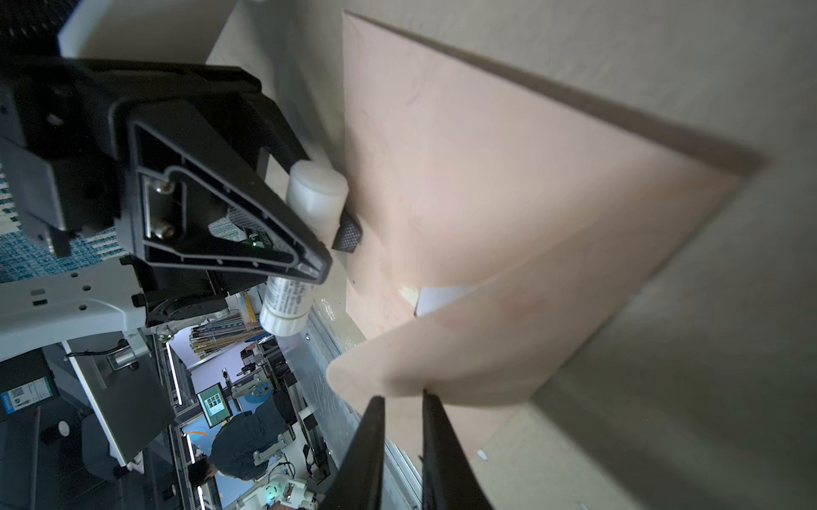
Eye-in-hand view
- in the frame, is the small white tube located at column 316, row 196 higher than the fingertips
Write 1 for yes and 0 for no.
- 1.
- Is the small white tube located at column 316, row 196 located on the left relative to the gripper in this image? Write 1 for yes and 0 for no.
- 1
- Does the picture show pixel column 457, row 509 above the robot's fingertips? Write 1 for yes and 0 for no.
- 0.
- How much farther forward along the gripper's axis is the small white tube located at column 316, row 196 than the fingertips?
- Along where the gripper points, the separation between its tips and the small white tube located at column 316, row 196 is 0.050 m.
